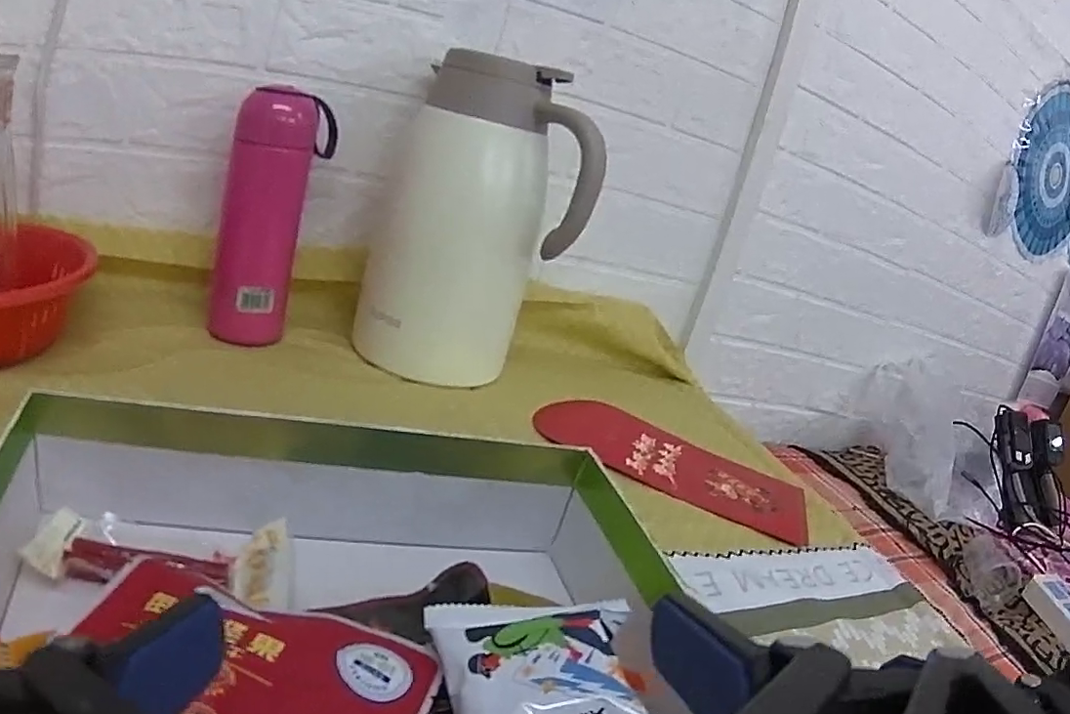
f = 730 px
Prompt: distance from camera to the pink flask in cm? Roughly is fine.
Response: Its depth is about 52 cm.

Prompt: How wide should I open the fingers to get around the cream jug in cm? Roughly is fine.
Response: Maybe 15 cm.

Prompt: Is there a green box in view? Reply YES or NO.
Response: YES

